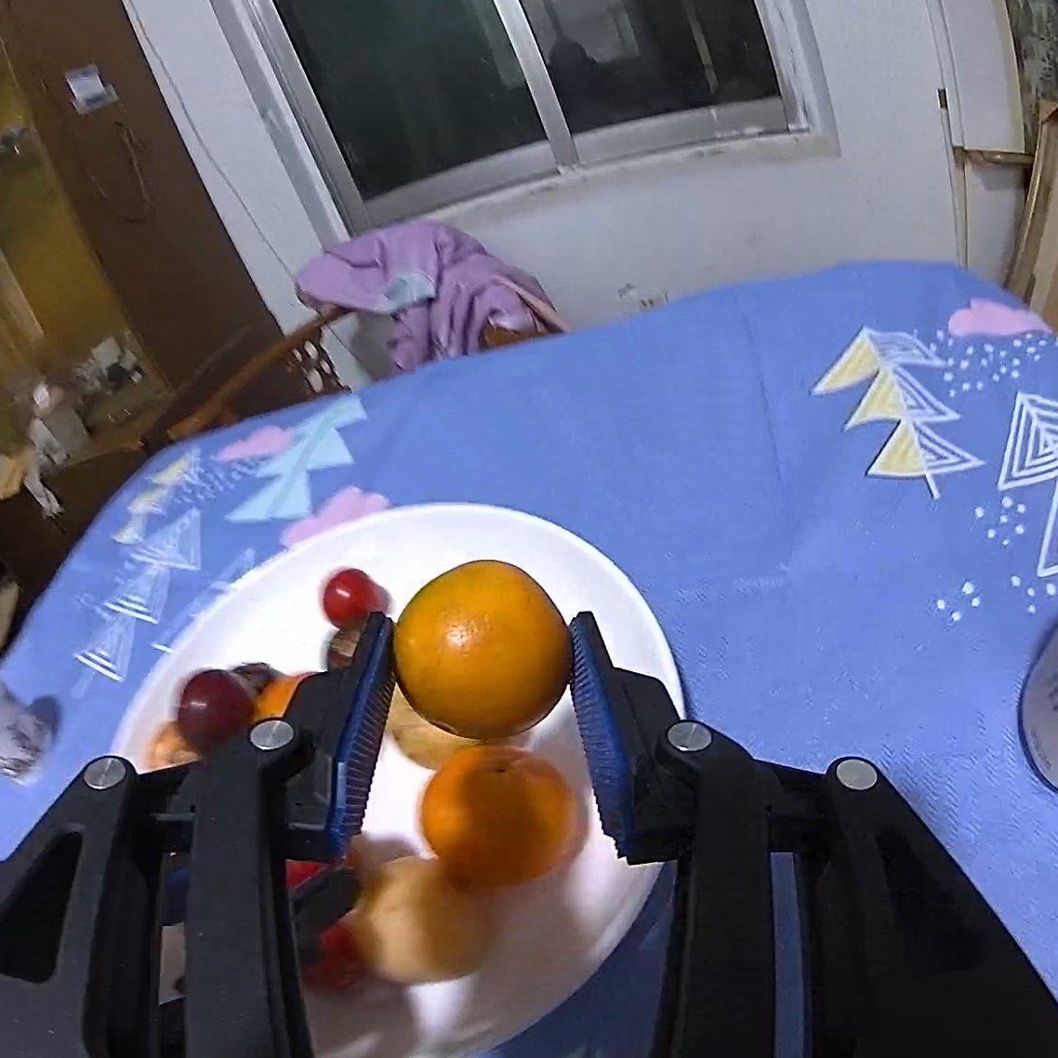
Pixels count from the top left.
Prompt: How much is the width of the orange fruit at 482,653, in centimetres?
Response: I'd say 3.5 cm.

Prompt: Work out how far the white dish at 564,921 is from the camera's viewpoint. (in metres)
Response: About 0.132 m.

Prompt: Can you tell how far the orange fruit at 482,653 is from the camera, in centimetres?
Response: That's 10.5 cm.

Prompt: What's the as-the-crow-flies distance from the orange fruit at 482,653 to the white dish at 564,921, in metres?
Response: About 0.104 m apart.

